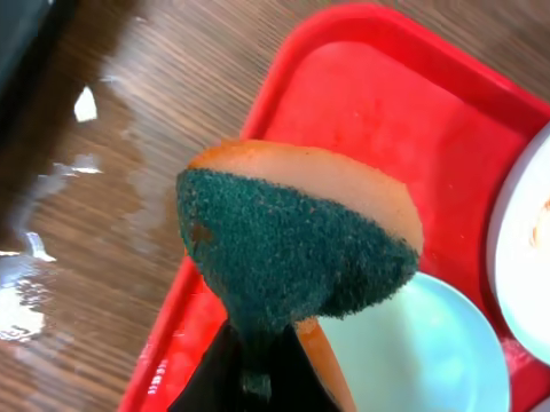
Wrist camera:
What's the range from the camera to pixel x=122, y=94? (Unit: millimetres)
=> 181
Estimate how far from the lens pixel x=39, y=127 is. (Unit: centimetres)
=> 17.5
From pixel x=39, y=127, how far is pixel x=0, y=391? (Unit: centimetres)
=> 14.2
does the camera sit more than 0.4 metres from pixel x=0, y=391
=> No.
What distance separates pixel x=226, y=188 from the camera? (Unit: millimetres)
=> 72
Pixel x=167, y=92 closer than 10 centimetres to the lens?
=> No.
